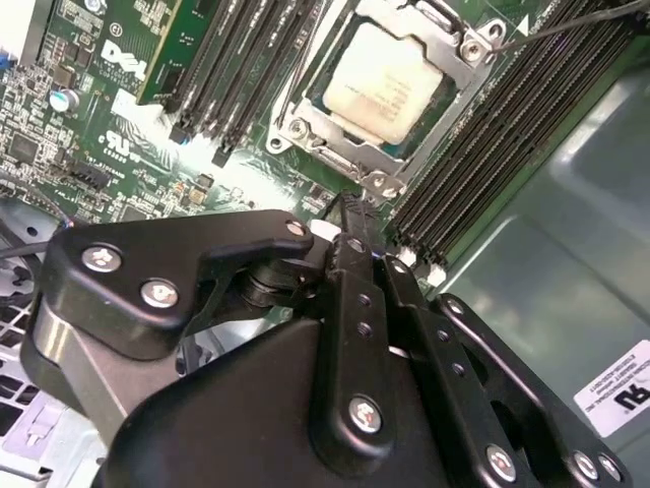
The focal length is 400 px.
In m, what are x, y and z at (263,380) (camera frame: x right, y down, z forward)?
(-0.010, 0.023, 0.067)

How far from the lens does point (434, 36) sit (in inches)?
6.68

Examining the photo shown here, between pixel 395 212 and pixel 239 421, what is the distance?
6.60 inches

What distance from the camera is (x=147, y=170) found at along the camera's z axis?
199 mm

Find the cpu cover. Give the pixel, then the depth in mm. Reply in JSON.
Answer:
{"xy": [340, 142], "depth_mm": 189}

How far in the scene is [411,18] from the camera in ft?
0.547

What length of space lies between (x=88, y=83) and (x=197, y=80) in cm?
5.0

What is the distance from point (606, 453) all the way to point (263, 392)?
3.02 inches

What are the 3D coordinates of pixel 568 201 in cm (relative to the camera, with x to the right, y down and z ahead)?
(11.0, -1.8, 18.0)

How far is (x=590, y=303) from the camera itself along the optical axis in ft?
0.481

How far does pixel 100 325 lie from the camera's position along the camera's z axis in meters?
0.065

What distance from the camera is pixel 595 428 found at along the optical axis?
0.125 m

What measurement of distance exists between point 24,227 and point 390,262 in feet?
0.692

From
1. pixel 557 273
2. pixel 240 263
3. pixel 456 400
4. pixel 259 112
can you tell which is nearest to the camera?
pixel 456 400

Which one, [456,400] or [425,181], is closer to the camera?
[456,400]

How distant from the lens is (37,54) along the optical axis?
0.172 meters

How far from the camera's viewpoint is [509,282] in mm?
188

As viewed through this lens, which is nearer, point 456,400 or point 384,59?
point 456,400
